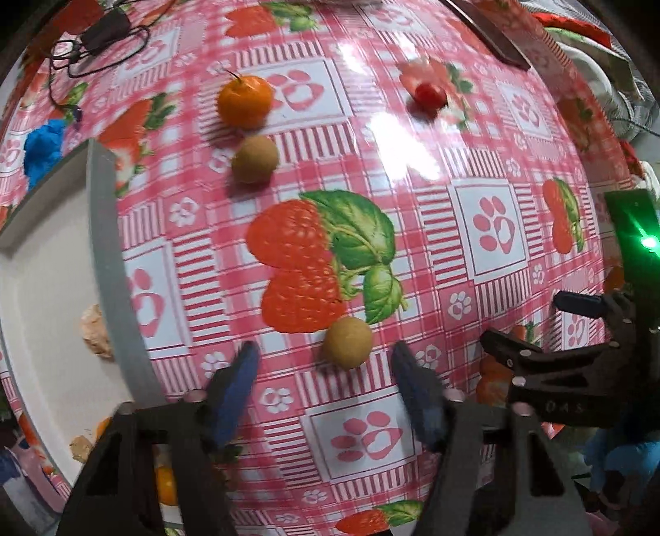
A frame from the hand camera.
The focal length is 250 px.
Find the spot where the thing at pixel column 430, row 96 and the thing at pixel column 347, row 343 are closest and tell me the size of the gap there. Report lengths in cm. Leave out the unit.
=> 15.3
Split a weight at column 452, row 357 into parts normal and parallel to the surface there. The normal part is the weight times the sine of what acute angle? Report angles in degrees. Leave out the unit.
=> 90
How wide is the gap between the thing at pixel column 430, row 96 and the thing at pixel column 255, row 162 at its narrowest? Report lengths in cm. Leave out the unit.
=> 11.1
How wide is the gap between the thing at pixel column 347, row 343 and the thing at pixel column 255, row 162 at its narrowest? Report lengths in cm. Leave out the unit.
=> 8.1
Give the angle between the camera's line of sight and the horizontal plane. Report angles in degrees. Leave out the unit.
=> 83
